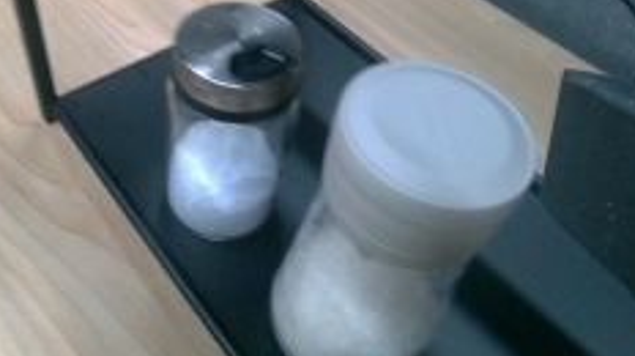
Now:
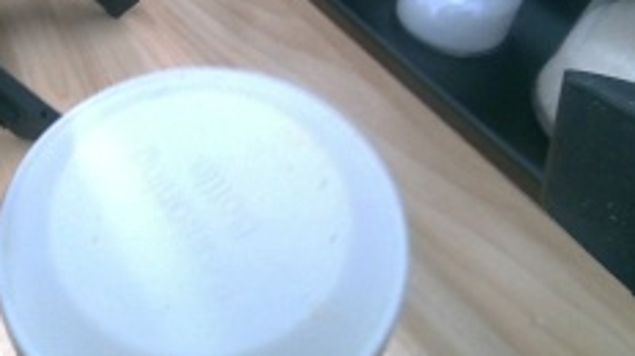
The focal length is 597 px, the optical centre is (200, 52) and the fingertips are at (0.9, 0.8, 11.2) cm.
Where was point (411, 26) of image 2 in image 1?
[177, 211]
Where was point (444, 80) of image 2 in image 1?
[197, 281]
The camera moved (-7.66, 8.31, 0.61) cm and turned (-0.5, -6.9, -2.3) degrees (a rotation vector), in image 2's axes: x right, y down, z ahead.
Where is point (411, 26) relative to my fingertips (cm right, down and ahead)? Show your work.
Same point in image 1: (177, 211)
Lens distortion: small
With the camera's turn undone = (177, 211) rotated by (0.5, 6.9, 2.3) degrees = (243, 206)
Shift in y = 206 − 26 = 180 px
Pixels from centre = 206 − 52 = 154 px
Depth = (focal length × move down − pixels from centre × move ahead) / shift = (597 × 8.31 − 154 × 0.61) / 180 = (4961.07 − 93.94) / 180 = 4867.13 / 180 = 27.0 cm
Right of the camera = (x − centre x) × depth / focal length = (411 − 200) × 27.0 / 597 = 9.5 cm
Down from the camera = (y − centre y) × depth / focal length = (26 − 52) × 27.0 / 597 = -1.2 cm
Offset = (right, down, depth) − fingertips = (9.5, -1.2, 27.0) − (0.9, 0.8, 11.2) = (8.6, -2.0, 15.8) cm
Is that point where the fingertips would close? no
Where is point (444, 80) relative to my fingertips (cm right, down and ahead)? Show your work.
Same point in image 1: (197, 281)
Lens distortion: small
With the camera's turn undone = (197, 281) rotated by (0.5, 6.9, 2.3) degrees = (260, 277)
Shift in y = 277 − 80 = 197 px
Pixels from centre = 277 − 52 = 225 px
Depth = (focal length × move down − pixels from centre × move ahead) / shift = (597 × 8.31 − 225 × 0.61) / 197 = (4961.07 − 137.25) / 197 = 4823.82 / 197 = 24.5 cm
Right of the camera = (x − centre x) × depth / focal length = (444 − 200) × 24.5 / 597 = 10.0 cm
Down from the camera = (y − centre y) × depth / focal length = (80 − 52) × 24.5 / 597 = 1.1 cm
Offset = (right, down, depth) − fingertips = (10.0, 1.1, 24.5) − (0.9, 0.8, 11.2) = (9.1, 0.3, 13.3) cm
Is that point where the fingertips would close? no
